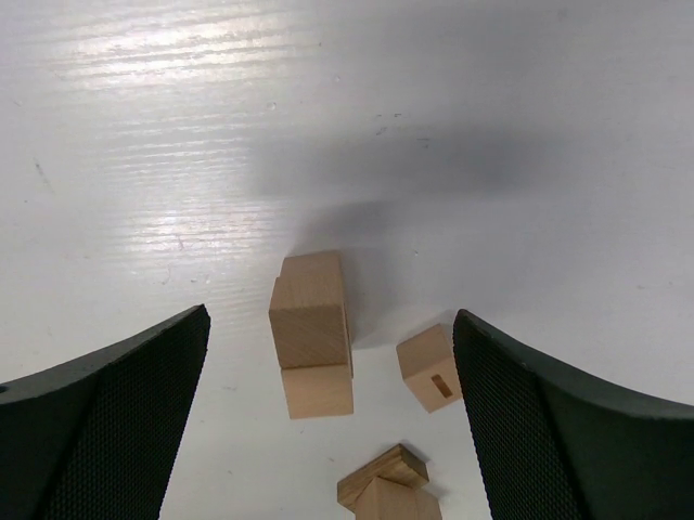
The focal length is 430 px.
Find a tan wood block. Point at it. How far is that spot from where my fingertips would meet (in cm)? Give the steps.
Where the fingertips would meet: pixel (328, 313), depth ≈ 14.9 cm
Tan wood block: pixel (398, 466), depth ≈ 27.7 cm
Forward = object depth − fingertip depth = 27.7 − 14.9 = 12.8 cm
Right of the fingertips ≈ 4.1 cm
Down from the fingertips ≈ 11.6 cm
Straight-line distance = √(forward² + right² + down²) = √(12.8² + 4.1² + 11.6²) = 17.8 cm
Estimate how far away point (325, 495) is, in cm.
30.9
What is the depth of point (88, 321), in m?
0.239
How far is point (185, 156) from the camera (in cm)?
20.0
